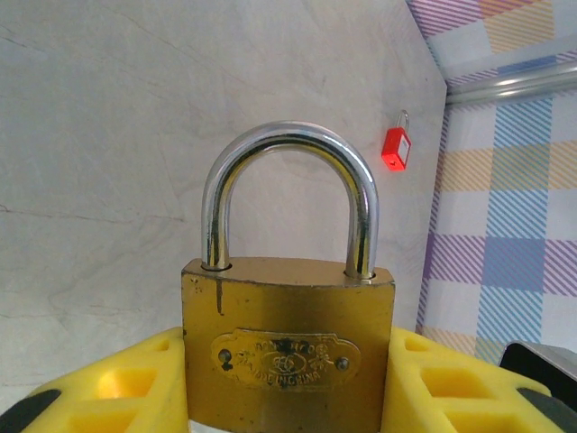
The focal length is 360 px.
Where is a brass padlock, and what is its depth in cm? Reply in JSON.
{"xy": [287, 336], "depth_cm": 7.2}
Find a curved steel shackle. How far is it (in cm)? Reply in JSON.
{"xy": [277, 135], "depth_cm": 7.3}
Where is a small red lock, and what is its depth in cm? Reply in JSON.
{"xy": [398, 143], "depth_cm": 46.3}
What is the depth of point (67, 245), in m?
0.19
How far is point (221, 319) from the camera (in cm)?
7.4
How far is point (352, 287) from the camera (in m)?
0.07
